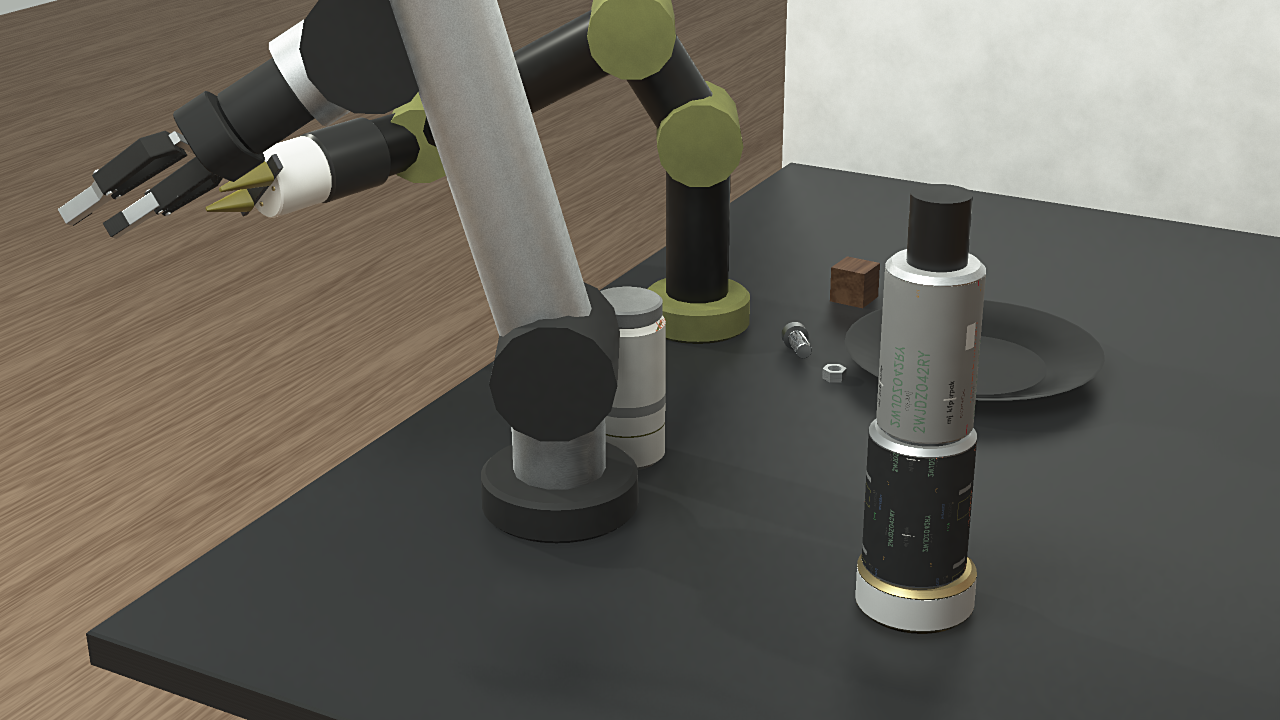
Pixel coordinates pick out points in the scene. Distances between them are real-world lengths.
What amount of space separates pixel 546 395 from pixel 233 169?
286 millimetres

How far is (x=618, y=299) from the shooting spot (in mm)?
1432

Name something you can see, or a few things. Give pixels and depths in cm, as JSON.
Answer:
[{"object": "can", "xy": [929, 352], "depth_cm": 115.3}]

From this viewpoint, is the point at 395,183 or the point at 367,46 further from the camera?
the point at 395,183

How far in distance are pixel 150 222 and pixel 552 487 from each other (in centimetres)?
307.0

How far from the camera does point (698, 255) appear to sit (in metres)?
1.694

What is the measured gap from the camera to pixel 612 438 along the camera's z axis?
1451 mm

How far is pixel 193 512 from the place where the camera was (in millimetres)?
2891

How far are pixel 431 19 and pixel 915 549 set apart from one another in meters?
0.495

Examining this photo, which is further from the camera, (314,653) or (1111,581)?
(1111,581)

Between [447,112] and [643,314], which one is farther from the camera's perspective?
[643,314]

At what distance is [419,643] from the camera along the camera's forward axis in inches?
48.43

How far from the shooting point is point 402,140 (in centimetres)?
181.1

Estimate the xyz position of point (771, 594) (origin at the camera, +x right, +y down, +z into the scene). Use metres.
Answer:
(0.096, 0.172, 1.288)

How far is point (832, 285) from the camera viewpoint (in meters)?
1.803

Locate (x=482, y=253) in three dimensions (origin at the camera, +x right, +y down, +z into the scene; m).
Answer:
(-0.116, -0.078, 1.296)

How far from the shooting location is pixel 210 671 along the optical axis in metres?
1.199

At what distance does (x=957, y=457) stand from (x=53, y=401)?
2471 millimetres
